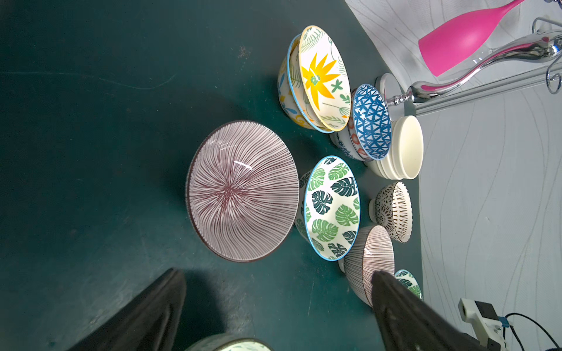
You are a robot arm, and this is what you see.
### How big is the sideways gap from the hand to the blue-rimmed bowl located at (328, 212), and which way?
Roughly 73 millimetres to the right for the blue-rimmed bowl located at (328, 212).

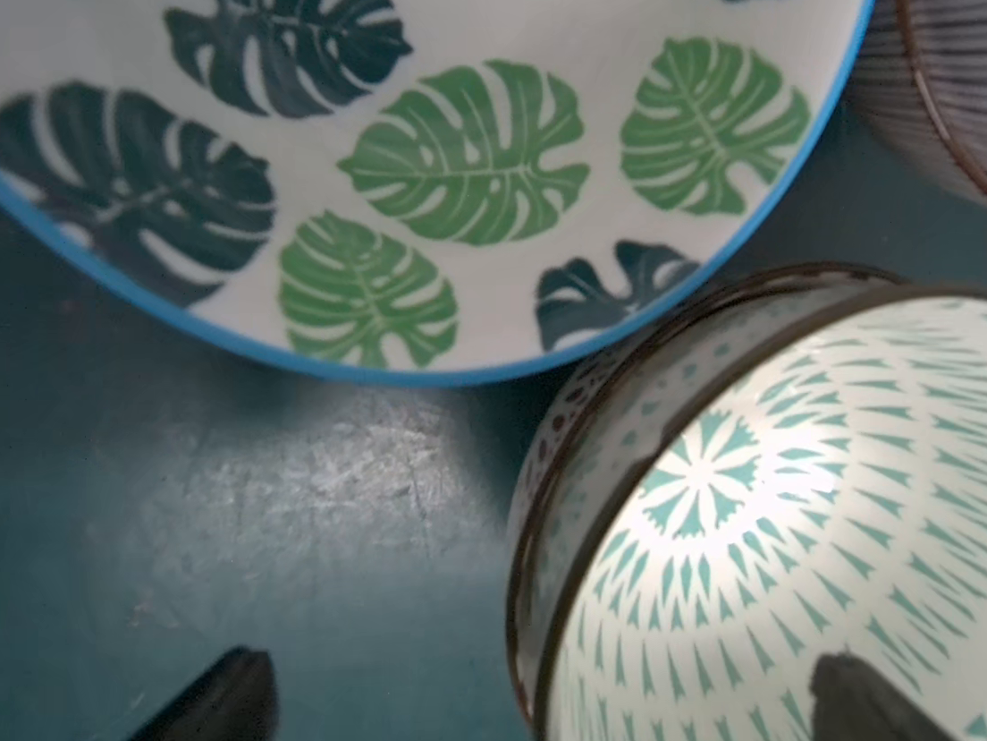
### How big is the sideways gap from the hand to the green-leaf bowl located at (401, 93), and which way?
Roughly 27 millimetres to the left for the green-leaf bowl located at (401, 93).

